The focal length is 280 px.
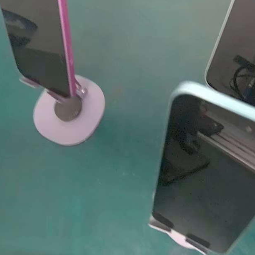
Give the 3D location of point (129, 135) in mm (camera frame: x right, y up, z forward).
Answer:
(5, -9, 334)

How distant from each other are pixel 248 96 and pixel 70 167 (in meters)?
0.209

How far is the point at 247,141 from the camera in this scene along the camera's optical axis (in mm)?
140

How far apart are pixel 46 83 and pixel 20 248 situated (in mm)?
169

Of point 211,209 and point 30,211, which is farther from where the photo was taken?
point 30,211

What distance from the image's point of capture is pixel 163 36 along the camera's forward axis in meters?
0.369

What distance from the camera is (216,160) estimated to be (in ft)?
0.527

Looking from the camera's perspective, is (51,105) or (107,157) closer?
(107,157)

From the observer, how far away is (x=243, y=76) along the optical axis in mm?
246

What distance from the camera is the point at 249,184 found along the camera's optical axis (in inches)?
6.26

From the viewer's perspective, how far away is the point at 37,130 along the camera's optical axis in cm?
36.0

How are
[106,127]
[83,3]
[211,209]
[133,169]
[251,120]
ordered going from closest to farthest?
[251,120] < [211,209] < [133,169] < [106,127] < [83,3]

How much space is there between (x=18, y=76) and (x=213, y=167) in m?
0.311

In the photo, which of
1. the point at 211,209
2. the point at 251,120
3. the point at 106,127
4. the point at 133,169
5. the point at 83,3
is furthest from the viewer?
the point at 83,3

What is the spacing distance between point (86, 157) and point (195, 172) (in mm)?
183

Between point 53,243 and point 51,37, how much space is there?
198 millimetres

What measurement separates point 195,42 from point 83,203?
23.0 centimetres

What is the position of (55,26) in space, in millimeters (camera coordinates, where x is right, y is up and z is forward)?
(-56, 76, 237)

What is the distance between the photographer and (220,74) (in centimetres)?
26.2

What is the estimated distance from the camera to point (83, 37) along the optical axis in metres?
0.393

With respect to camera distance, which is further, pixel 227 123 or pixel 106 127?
pixel 106 127

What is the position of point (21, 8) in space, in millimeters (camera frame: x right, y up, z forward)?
(-85, 91, 244)

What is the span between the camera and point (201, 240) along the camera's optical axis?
229mm
